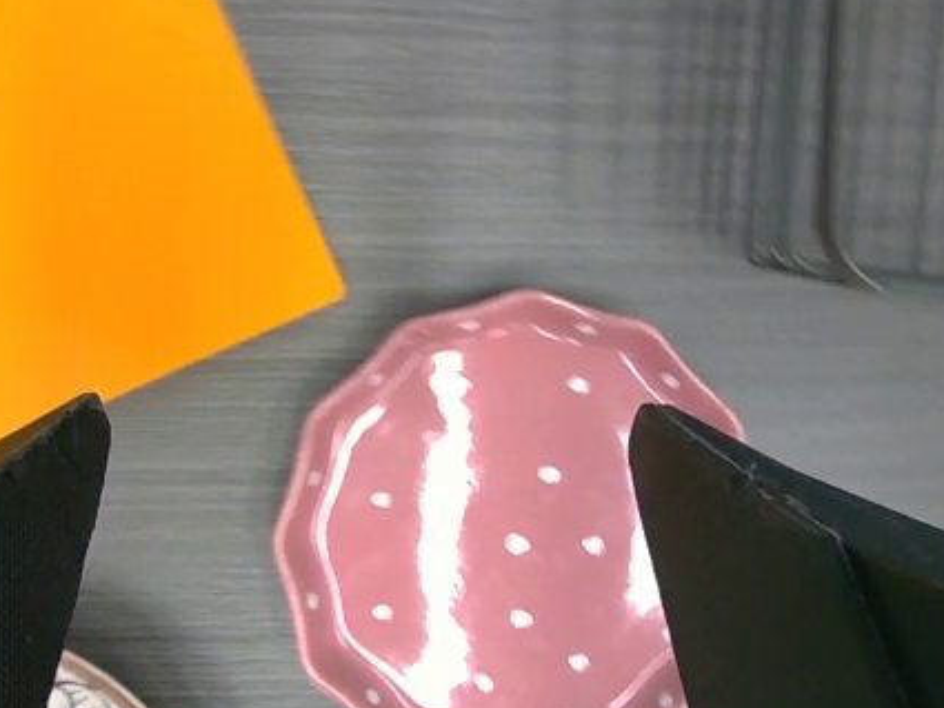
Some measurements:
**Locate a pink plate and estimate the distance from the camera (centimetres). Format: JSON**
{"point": [496, 531], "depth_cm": 36.0}

